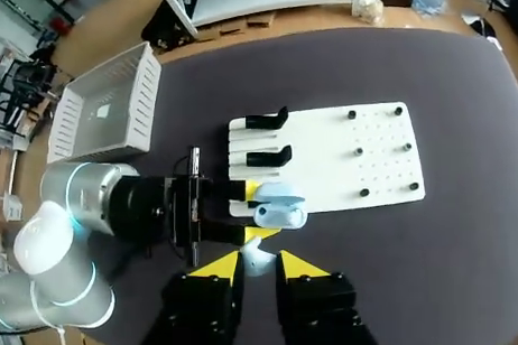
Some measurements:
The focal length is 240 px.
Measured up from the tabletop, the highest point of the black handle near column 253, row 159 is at 4 cm.
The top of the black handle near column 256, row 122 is 4 cm above the tabletop.
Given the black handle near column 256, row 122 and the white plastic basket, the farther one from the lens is the white plastic basket.
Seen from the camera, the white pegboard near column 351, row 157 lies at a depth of 33 cm.
